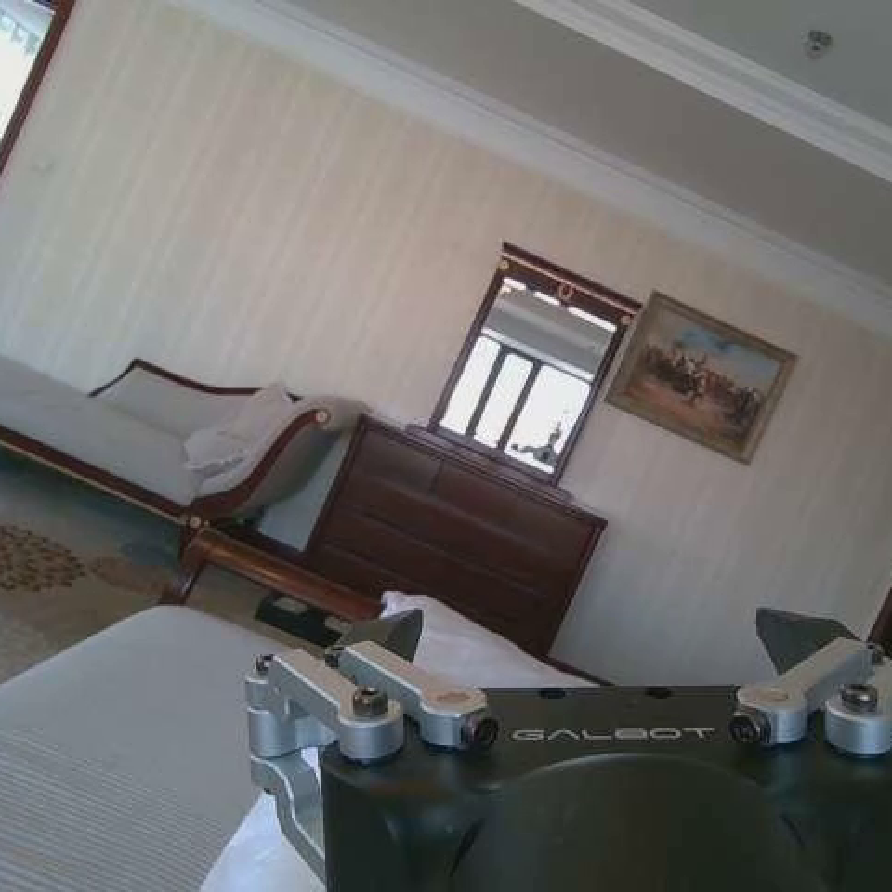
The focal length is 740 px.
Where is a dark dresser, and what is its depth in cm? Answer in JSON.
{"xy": [419, 519], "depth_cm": 316.3}
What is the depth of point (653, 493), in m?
3.70
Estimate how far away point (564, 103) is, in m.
3.19
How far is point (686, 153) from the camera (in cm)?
316.6
